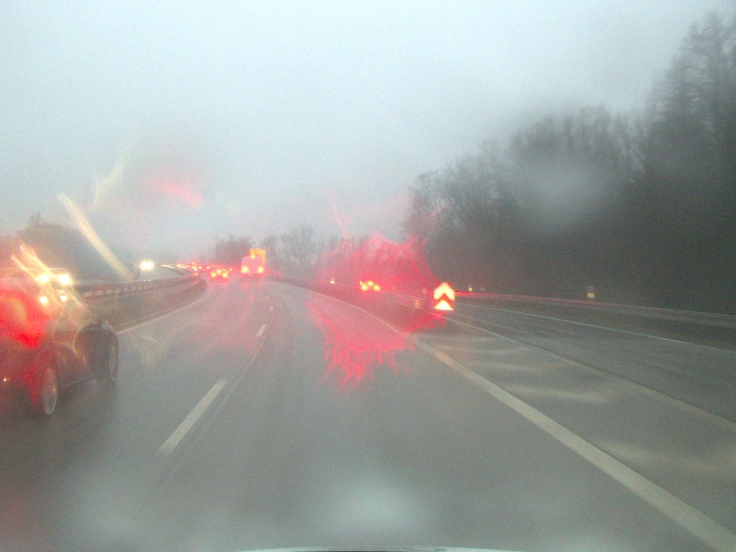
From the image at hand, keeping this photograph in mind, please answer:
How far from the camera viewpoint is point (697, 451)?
640cm

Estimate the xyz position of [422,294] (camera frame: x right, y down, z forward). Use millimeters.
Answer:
(1569, 495, 21219)

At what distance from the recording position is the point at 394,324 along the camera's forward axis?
21.4 meters

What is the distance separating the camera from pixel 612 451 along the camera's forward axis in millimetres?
6492

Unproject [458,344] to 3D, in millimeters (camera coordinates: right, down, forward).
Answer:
(2565, 1857, 21081)

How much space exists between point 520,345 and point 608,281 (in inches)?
391

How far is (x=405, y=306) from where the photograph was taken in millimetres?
21196

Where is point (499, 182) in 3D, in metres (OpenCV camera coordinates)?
(3.70, -2.50, 20.93)

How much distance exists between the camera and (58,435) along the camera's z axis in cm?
675

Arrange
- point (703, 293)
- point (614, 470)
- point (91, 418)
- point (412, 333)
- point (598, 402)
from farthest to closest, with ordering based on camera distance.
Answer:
point (703, 293), point (412, 333), point (598, 402), point (91, 418), point (614, 470)

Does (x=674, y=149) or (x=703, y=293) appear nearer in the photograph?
(x=703, y=293)

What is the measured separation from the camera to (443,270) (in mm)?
21245

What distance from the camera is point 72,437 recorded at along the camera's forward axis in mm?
6763

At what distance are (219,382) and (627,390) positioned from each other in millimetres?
5446

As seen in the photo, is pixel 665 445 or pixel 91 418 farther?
pixel 91 418

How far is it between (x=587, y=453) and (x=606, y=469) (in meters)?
0.43

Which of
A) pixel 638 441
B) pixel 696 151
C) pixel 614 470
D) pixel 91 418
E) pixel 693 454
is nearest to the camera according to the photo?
pixel 614 470

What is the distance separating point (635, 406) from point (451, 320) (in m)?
12.1

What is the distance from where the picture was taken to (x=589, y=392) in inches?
376

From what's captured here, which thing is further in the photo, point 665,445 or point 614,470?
point 665,445

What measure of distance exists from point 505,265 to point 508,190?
201cm

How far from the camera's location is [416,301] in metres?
21.2

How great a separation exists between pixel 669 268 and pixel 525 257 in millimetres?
14884
